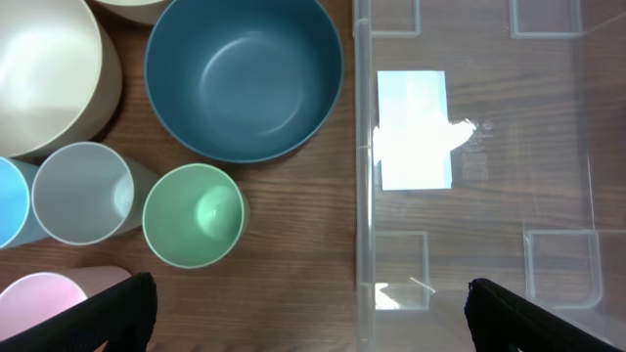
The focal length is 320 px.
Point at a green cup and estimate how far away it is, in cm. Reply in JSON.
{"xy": [197, 210], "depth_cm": 31.3}
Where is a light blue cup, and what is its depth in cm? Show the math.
Position in the image: (22, 231)
Edges: (23, 162), (23, 242)
Span in pixels = 242 - 162 = 80 px
Physical span ~ 6.2 cm
Depth = focal length * physical span / span in pixels = 320 * 6.2 / 80 = 24.8 cm
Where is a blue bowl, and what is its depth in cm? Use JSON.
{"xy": [245, 68], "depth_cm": 33.1}
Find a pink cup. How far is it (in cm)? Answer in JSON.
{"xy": [44, 293], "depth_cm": 26.0}
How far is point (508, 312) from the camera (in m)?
0.076
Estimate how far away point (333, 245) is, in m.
0.318
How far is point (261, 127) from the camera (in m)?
0.326
